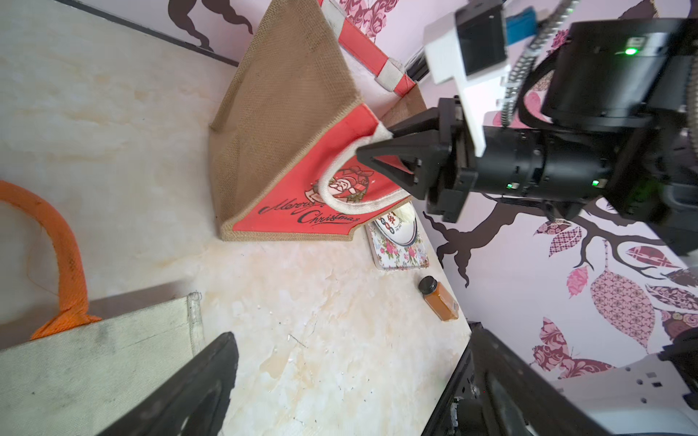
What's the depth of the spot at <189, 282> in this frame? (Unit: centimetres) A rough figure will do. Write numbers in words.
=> Twenty-eight centimetres
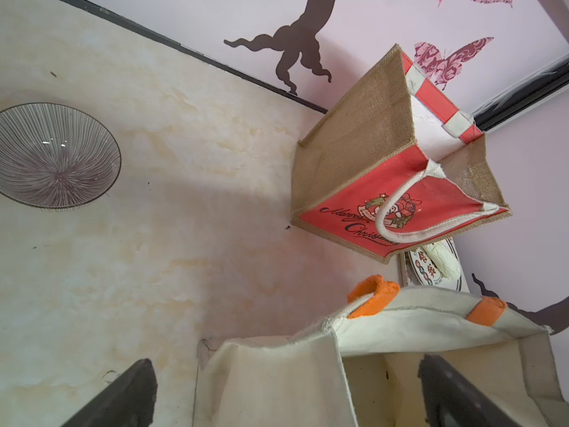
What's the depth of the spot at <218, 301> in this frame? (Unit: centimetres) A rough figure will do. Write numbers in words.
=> Thirty-eight centimetres
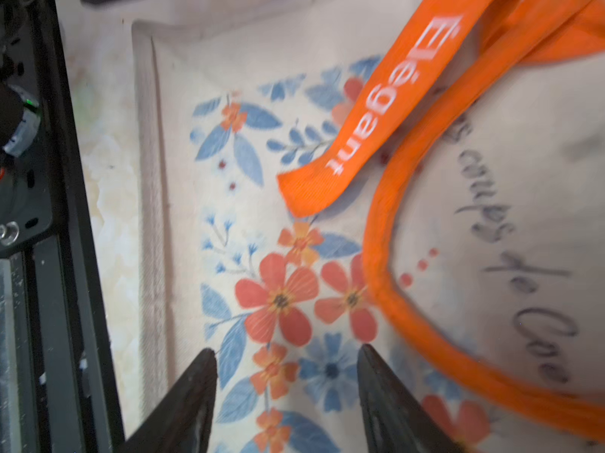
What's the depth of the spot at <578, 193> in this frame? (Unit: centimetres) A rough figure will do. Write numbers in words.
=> Thirteen centimetres
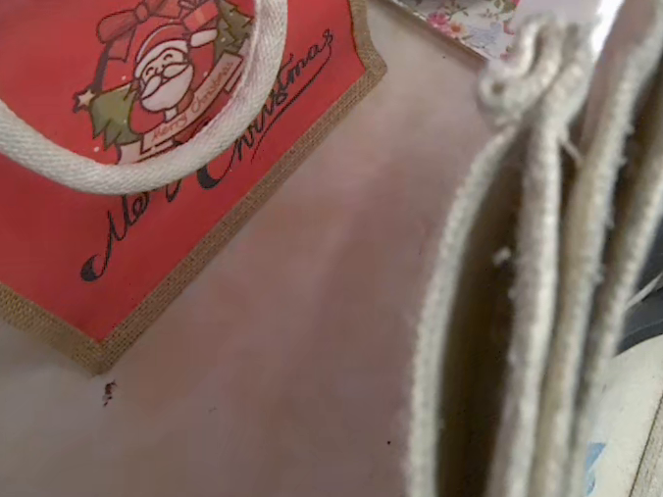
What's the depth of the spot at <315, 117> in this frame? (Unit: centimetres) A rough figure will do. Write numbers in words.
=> Forty-five centimetres
